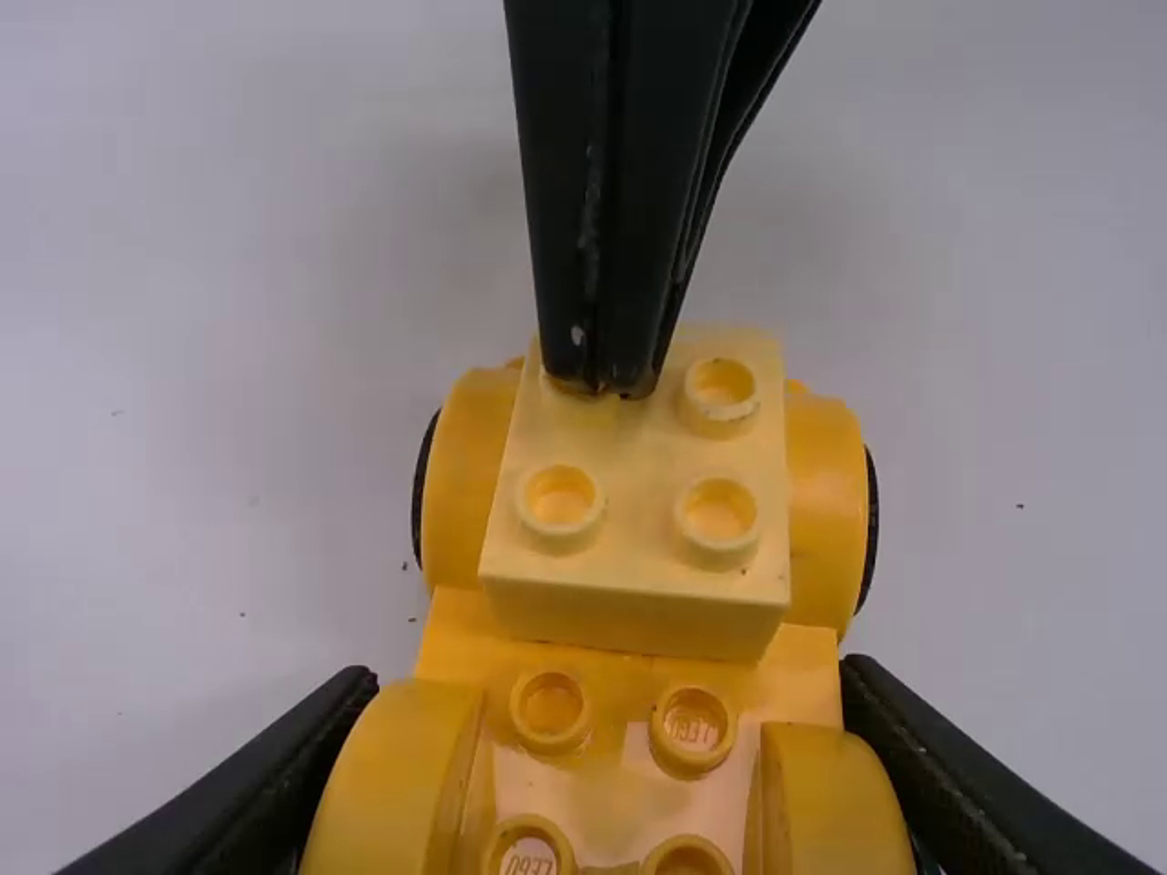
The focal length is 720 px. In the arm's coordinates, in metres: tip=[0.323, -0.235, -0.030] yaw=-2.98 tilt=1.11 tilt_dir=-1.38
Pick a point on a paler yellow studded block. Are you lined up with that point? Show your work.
Paler yellow studded block: pixel (639, 556)
Where the gripper would land if lowered straight down: (602, 702)
Error right in the image: about 0.006 m
Error up in the image: about 0.004 m
Image right, in the arm's axes = (cos(yaw), sin(yaw)) = (cos(-2.98), sin(-2.98)) = (-0.987, -0.161)
Image up, in the arm's axes = (-sin(yaw), cos(yaw)) = (0.161, -0.987)
Move = error right * image right + error up * image up = 0.006 * (-0.987, -0.161) + 0.004 * (0.161, -0.987) = (-0.005, -0.005) m
Target = tip + move = (0.323, -0.235) + (-0.005, -0.005) = (0.318, -0.240) m
Distance to move = sqrt((-0.005)^2 + (-0.005)^2) = 0.007 m
Lined up (within 0.02 m)? 0.007 < 0.02, so yes
